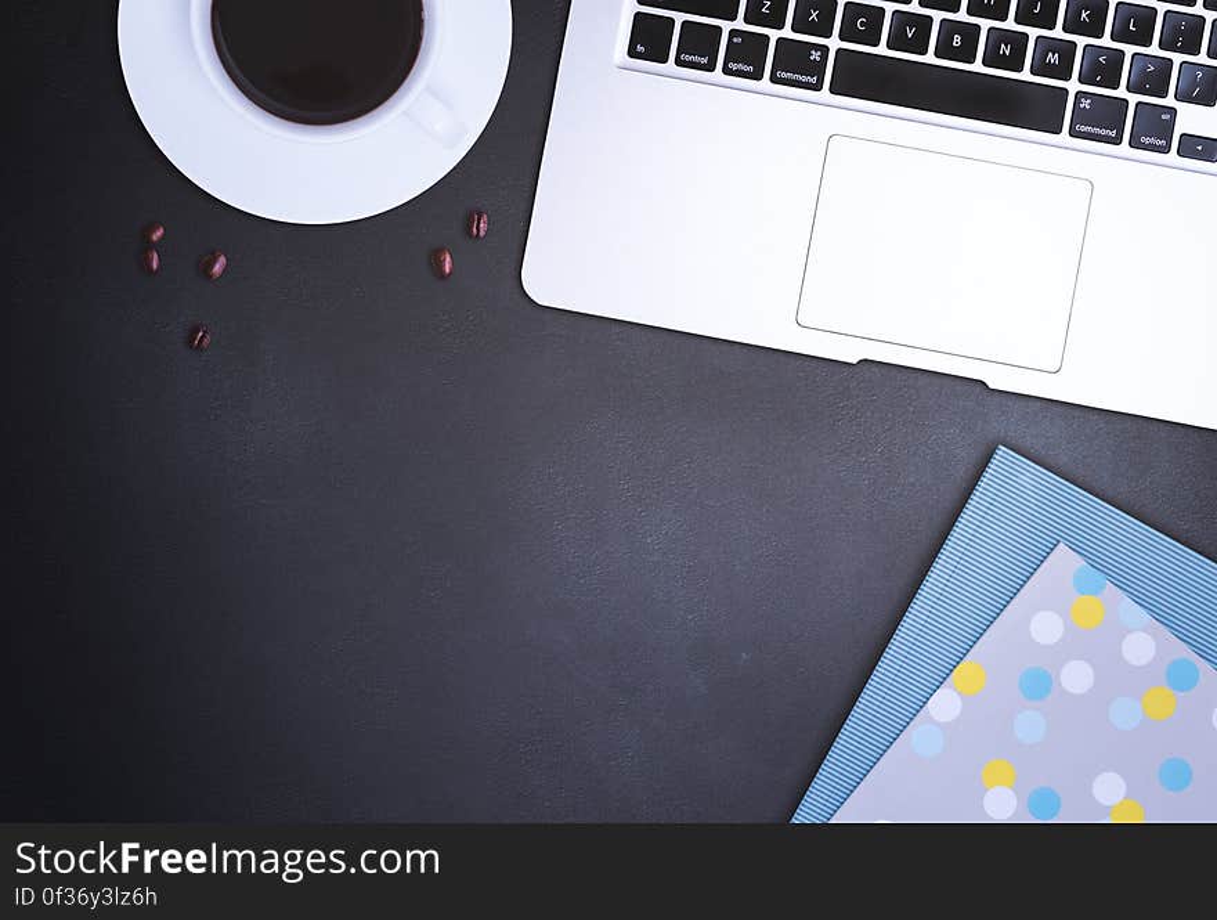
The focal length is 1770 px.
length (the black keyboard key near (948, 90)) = 9 centimetres
